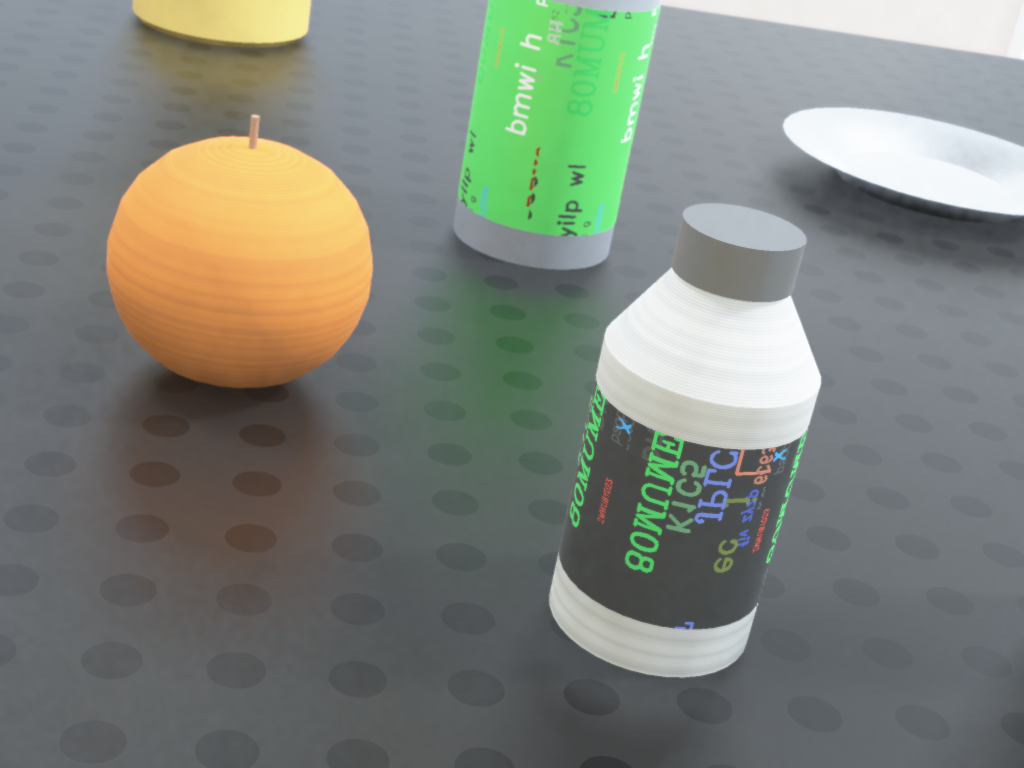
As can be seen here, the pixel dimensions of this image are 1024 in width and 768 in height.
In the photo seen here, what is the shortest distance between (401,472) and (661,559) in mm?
112

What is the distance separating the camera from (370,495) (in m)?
0.44

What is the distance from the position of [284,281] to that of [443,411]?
0.08 meters

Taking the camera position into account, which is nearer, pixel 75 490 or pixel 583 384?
pixel 75 490

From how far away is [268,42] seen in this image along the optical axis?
2.812 ft

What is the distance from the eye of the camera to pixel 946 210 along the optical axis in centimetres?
77.4

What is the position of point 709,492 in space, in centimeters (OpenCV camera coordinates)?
(4.7, 2.6, 36.4)

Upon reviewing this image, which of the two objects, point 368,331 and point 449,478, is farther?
point 368,331

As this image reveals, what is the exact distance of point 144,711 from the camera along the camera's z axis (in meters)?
0.34

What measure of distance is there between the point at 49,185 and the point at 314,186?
20.4 centimetres

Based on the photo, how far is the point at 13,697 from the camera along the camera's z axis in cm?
34.0

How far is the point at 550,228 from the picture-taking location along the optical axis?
620mm

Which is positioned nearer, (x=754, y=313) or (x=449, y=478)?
(x=754, y=313)

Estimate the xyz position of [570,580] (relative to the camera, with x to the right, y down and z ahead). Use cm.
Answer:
(1.5, 5.1, 39.3)

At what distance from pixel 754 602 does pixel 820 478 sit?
117 mm

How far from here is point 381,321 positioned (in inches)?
21.81

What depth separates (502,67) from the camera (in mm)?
602

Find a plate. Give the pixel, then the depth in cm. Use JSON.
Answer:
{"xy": [916, 162], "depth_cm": 85.8}
